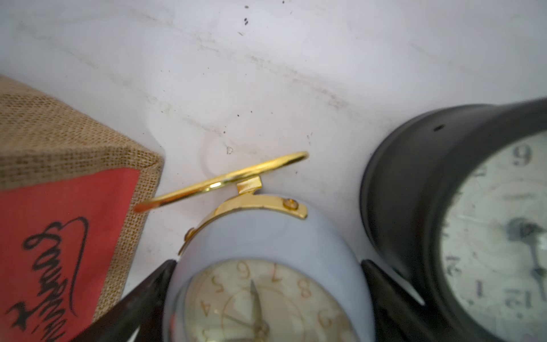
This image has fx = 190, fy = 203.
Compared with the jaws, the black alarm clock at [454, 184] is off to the right.
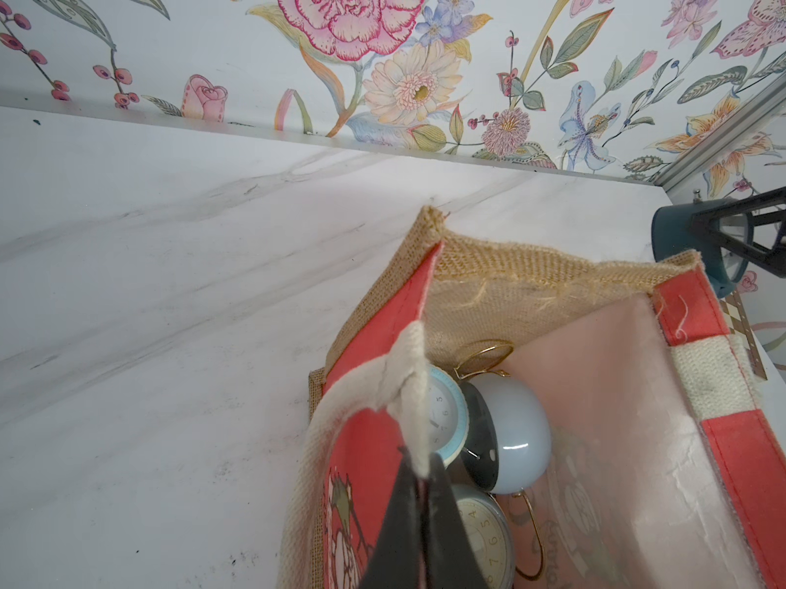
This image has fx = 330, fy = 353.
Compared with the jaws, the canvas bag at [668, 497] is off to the right.
